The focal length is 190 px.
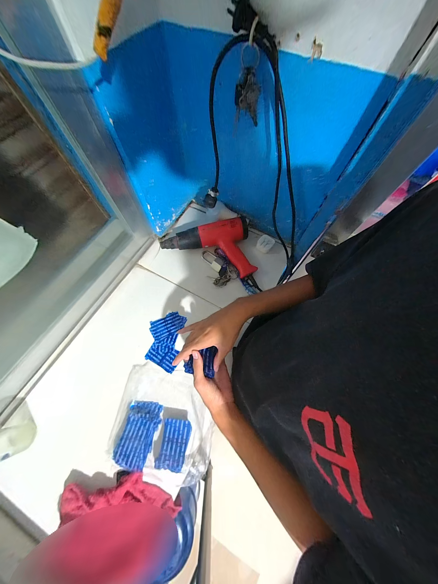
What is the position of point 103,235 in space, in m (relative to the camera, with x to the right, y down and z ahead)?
(-0.371, -0.181, 0.597)

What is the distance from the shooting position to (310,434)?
0.581ft

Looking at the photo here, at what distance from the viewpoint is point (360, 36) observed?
244mm

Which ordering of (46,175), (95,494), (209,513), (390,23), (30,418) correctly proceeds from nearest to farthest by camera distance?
1. (390,23)
2. (95,494)
3. (30,418)
4. (46,175)
5. (209,513)

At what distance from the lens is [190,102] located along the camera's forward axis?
38.7cm

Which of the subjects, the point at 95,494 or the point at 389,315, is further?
the point at 95,494

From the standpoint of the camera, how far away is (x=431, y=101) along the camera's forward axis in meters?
0.234

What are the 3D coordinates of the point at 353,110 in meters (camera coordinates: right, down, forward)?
(0.224, -0.301, 0.309)

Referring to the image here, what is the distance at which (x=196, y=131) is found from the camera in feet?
1.514

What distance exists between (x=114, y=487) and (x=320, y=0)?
0.859 m

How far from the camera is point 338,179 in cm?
39.2

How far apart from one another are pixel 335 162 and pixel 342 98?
0.098 meters

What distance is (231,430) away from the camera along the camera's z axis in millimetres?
322

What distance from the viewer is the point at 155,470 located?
395mm

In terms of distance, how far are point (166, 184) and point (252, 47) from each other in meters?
0.332

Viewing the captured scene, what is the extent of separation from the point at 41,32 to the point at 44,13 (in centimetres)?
1.8

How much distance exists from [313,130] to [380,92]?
0.100 m

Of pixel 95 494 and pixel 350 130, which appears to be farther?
pixel 95 494

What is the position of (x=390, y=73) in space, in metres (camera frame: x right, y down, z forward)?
(0.239, -0.306, 0.260)

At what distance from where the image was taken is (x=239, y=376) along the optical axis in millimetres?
354

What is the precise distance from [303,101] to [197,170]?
32.5 centimetres

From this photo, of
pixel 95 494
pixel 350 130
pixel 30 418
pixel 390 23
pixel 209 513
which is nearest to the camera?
pixel 390 23

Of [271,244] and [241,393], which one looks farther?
[271,244]
